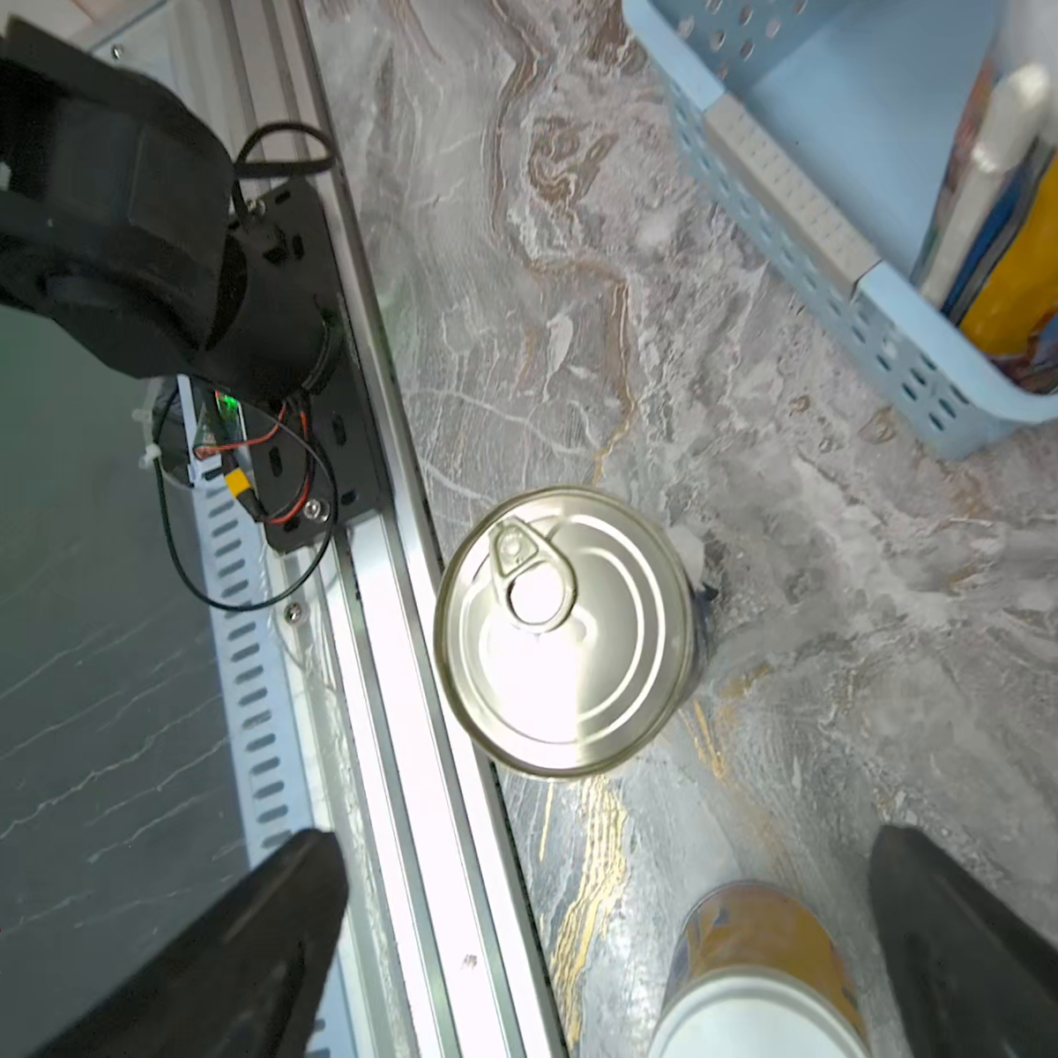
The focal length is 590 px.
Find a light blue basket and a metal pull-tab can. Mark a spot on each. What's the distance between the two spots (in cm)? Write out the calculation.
Light blue basket: pixel (819, 93), depth ≈ 28.5 cm
Metal pull-tab can: pixel (572, 614), depth ≈ 16.1 cm
Offset across the image ≈ 24.3 cm
Depth offset = 28.5 − 16.1 = 12.4 cm
Distance = √(offset across the image² + depth offset²) = √(24.3² + 12.4²) = 27.3 cm
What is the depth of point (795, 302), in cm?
27.0
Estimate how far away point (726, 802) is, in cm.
24.1
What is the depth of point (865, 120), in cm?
27.6
